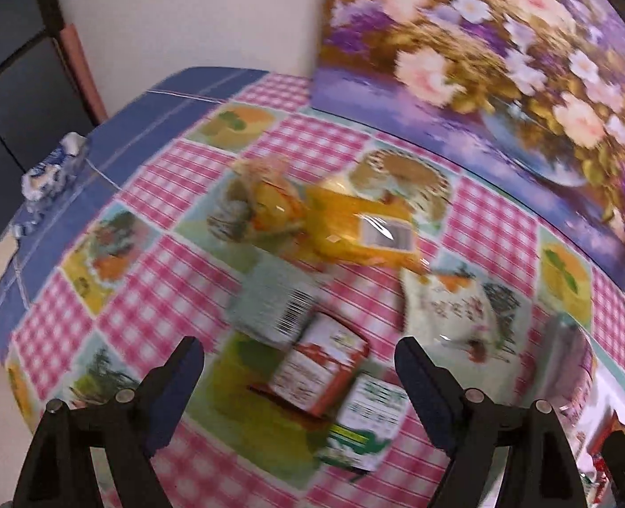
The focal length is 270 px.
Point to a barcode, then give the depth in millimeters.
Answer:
[295, 312], 185 millimeters

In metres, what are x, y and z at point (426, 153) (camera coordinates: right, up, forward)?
(0.147, 0.129, 0.313)

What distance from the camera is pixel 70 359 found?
177 millimetres

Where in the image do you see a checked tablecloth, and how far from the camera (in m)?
(173, 290), 0.221 m

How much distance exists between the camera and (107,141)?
0.369 meters

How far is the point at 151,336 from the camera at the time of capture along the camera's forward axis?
19.8 centimetres

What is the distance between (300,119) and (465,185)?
23.6cm

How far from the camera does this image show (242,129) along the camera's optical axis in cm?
34.3

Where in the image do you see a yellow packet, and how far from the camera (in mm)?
[360, 232], 194 mm

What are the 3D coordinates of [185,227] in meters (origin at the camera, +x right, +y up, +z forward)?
(-0.129, 0.028, 0.256)

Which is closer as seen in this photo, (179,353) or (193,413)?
(179,353)

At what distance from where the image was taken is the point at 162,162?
0.316 metres

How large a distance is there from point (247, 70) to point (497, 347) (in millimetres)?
621

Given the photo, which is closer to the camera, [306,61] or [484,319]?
[484,319]

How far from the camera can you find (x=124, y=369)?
0.590 feet

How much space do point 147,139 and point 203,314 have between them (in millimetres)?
327

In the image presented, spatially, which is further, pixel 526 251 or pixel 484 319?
pixel 526 251

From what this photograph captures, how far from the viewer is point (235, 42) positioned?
1.436 feet

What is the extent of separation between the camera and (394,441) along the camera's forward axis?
15.7cm

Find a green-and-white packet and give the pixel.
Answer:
(365, 419)

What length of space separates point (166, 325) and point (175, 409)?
15.4 cm

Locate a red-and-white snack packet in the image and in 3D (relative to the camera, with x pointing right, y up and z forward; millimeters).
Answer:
[316,375], at (3, -77, 161)

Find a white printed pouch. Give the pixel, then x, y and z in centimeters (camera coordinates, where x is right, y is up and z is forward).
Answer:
[449, 312], at (10.7, -4.4, 18.8)
